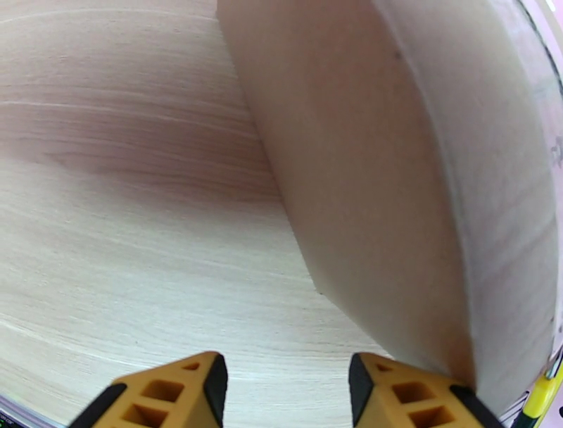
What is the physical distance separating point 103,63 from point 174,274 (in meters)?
0.164

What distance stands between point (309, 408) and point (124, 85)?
293 mm

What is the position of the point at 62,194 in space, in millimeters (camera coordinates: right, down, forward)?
(-154, -17, 157)

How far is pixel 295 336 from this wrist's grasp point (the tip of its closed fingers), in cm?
12.4

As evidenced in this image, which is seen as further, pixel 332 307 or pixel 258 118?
pixel 332 307

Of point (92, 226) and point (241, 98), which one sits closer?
point (92, 226)

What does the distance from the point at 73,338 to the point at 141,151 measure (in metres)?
0.148

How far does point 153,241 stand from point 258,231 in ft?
0.234

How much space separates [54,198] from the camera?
0.155 metres

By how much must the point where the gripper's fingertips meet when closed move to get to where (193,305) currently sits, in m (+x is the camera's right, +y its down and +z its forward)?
(-0.065, 0.010, 0.097)

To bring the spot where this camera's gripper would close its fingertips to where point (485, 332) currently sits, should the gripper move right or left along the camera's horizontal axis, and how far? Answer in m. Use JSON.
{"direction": "right", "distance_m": 0.045}

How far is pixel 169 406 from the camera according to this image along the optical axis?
0.183 ft

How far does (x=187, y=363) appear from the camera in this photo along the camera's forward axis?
0.077m

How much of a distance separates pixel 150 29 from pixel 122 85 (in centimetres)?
5.1

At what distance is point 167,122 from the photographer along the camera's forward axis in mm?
177

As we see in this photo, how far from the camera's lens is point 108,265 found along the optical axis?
16.9 cm

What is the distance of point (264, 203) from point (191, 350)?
116mm

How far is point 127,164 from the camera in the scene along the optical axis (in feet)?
0.561

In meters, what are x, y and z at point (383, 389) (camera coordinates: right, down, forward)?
(0.025, 0.044, 0.064)

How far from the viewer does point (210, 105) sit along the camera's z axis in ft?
0.606

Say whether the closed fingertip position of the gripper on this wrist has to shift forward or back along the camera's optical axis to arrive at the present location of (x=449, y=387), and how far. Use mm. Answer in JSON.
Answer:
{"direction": "back", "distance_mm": 31}

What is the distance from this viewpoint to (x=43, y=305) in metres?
0.153

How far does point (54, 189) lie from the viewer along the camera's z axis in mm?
155

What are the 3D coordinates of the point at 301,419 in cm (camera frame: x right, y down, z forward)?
(1.3, 17.4, 21.3)
